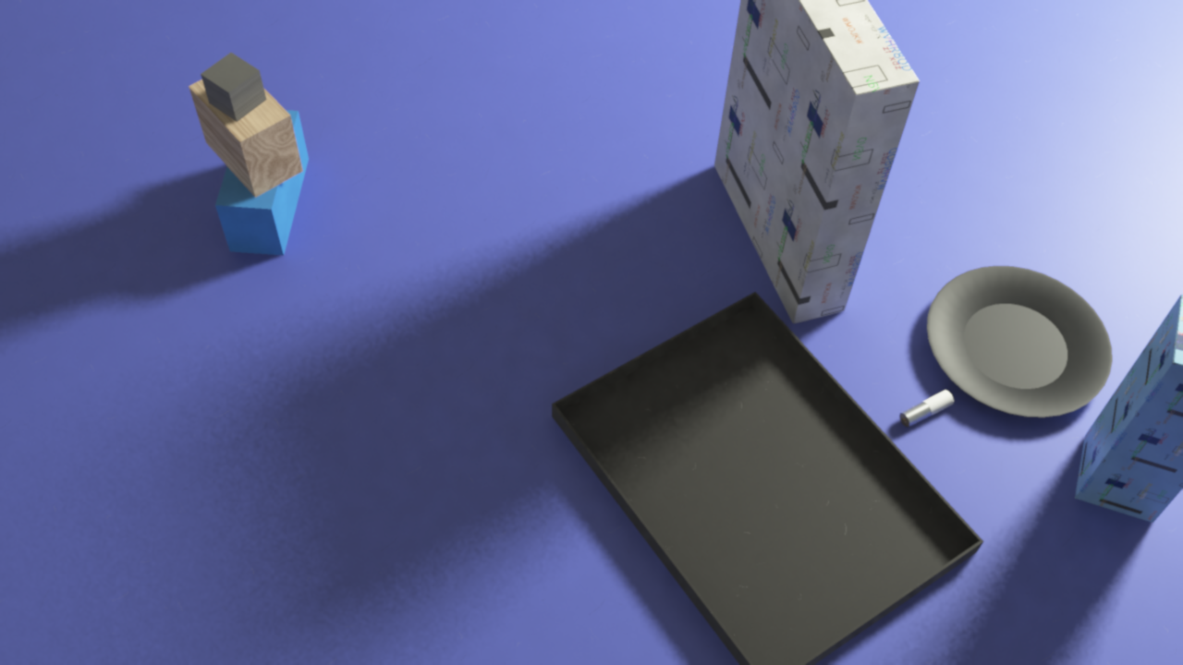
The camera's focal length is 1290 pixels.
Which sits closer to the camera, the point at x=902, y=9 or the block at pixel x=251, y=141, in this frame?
block at pixel x=251, y=141
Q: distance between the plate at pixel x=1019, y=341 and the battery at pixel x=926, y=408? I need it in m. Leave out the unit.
0.131
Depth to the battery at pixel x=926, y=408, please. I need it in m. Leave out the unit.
1.144
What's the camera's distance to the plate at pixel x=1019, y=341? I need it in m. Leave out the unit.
1.201
